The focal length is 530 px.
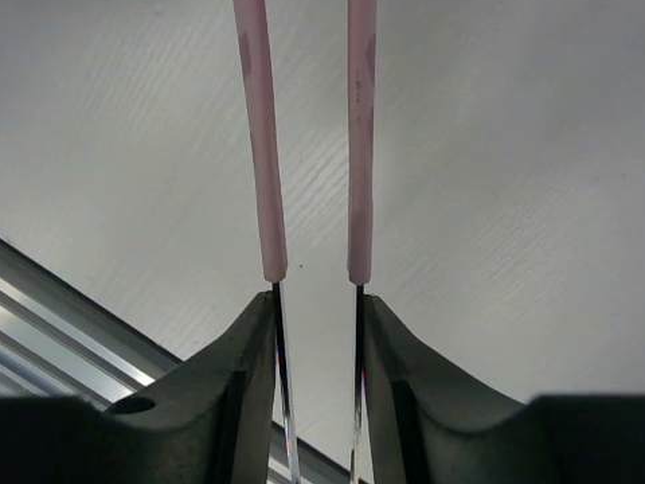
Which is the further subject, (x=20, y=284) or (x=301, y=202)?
(x=20, y=284)

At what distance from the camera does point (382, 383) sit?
0.10 m

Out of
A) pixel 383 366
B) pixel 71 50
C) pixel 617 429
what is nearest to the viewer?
pixel 617 429

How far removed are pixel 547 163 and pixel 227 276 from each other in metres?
0.17

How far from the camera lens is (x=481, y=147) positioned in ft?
0.78

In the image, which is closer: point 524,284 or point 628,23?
point 628,23

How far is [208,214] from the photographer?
0.896 ft

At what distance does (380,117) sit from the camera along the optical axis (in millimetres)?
238

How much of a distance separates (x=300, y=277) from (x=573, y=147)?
0.15 metres

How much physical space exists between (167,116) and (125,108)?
2.1 centimetres

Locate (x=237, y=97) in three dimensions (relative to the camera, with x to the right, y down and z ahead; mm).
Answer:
(-39, -67, 242)

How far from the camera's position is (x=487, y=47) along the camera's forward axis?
21.9cm

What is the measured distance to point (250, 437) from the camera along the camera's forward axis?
0.09 m

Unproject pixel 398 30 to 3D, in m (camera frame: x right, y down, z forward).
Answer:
(0.032, -0.089, 0.220)

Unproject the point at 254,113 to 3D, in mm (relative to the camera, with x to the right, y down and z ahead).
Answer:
(-32, -60, 245)

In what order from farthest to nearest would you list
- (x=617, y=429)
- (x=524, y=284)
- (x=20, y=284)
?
1. (x=20, y=284)
2. (x=524, y=284)
3. (x=617, y=429)

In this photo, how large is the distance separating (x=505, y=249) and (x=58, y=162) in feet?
0.76

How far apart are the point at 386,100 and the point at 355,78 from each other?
1.7cm

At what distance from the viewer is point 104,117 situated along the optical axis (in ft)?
0.84

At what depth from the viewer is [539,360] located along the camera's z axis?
11.38 inches

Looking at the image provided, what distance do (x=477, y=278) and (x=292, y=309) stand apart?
10.1cm

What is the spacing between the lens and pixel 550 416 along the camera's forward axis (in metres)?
0.03

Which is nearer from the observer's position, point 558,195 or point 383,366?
point 383,366
